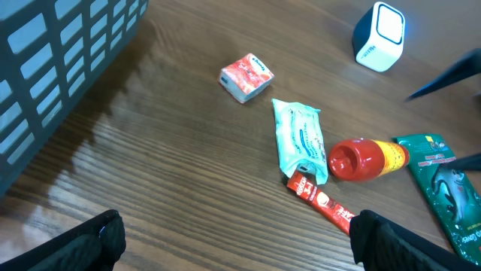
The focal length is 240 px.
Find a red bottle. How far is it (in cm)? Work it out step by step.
Location: (363, 158)
Opposite edges: (369, 139), (369, 179)
Size in pixels = 179 − 139 = 40 px
Real size ≈ 5.5 cm
Distance = focal length × real size / size in pixels = 240 × 5.5 / 40 = 33.0 cm
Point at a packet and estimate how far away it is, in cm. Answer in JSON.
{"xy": [301, 150], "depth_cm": 31.2}
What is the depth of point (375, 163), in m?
0.33
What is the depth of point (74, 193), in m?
0.23
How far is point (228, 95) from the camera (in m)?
0.36
